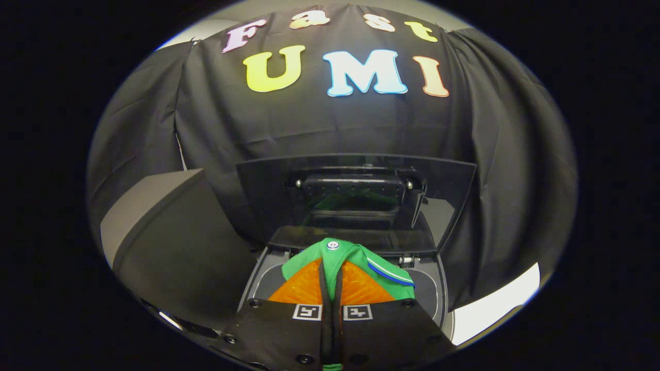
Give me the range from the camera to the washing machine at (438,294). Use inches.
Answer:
8.2 in
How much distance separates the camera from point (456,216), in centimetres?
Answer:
23.6 cm
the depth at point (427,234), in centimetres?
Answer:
26.6 cm
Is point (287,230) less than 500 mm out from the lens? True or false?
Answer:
true
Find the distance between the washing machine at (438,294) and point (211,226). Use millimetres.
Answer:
455 mm
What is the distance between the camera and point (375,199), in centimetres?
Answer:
24.1 cm
